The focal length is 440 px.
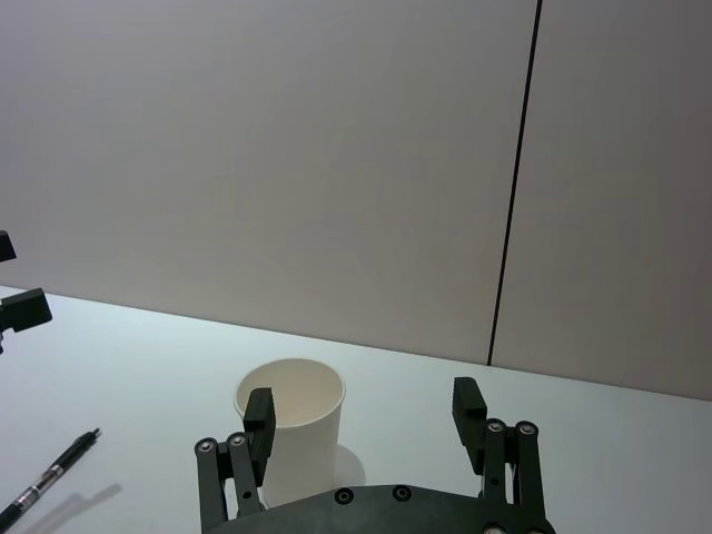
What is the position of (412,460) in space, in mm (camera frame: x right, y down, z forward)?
(59, 188, 426)

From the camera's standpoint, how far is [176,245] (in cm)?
63.2

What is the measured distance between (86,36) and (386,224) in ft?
1.433

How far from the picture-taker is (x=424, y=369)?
1.798 ft

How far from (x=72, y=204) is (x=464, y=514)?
2.396 feet

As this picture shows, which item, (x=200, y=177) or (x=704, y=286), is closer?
(x=704, y=286)

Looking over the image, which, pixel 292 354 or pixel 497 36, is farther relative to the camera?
pixel 292 354

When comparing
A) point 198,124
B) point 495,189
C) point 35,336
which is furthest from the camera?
point 35,336

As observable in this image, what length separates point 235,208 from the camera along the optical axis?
0.577 metres

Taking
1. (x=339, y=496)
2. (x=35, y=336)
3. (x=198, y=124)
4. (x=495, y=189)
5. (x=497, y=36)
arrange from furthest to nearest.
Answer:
(x=35, y=336), (x=198, y=124), (x=495, y=189), (x=497, y=36), (x=339, y=496)

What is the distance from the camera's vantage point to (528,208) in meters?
0.464

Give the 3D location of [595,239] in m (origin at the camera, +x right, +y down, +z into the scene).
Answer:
(0.255, -0.029, 0.455)

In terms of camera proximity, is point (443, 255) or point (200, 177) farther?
point (200, 177)

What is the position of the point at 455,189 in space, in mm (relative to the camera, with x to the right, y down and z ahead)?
(113, -85, 479)

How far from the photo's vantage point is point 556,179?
0.443m

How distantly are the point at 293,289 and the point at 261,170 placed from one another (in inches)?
6.50

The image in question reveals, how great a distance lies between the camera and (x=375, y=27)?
43.6 centimetres

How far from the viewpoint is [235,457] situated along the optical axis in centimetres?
13.3

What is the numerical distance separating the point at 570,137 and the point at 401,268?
9.07 inches

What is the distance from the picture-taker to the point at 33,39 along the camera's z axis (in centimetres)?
55.6

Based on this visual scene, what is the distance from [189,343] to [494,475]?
0.552 meters

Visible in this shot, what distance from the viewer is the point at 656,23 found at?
1.203 ft

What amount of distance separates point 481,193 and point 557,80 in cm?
12.7
